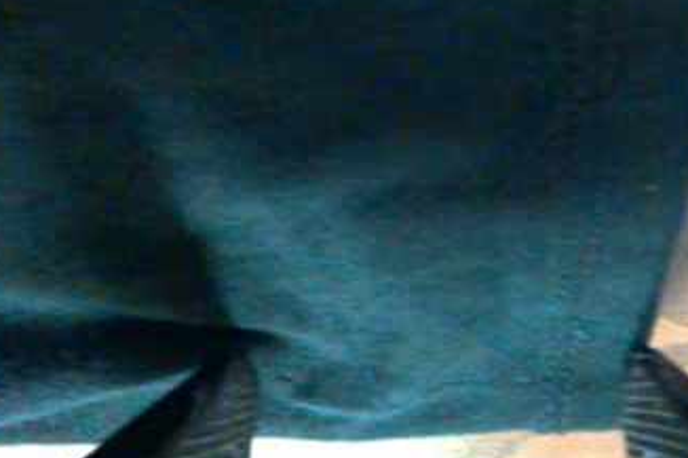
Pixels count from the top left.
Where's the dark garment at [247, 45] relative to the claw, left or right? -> left
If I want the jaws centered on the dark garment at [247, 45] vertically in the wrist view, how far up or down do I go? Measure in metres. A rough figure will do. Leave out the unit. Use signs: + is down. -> -0.05
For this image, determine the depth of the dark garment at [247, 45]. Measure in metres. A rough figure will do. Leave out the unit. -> 0.07
